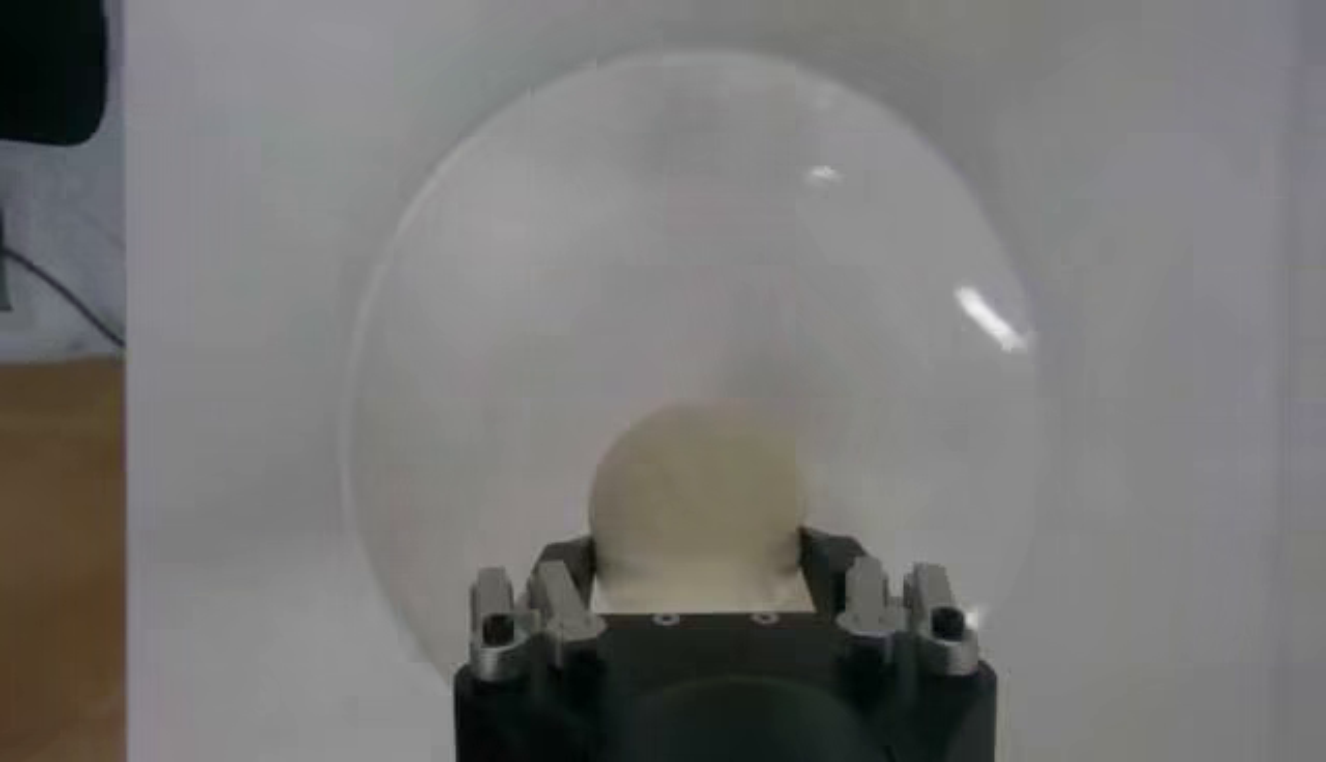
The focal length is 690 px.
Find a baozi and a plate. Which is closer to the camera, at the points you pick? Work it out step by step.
Baozi: pixel (695, 477), depth: about 22.6 cm
Plate: pixel (684, 210), depth: about 29.9 cm
Compare the depths: 22.6 < 29.9
Closer to the camera: baozi
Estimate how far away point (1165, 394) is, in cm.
37.6
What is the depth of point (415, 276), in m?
0.264
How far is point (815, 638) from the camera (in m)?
0.157
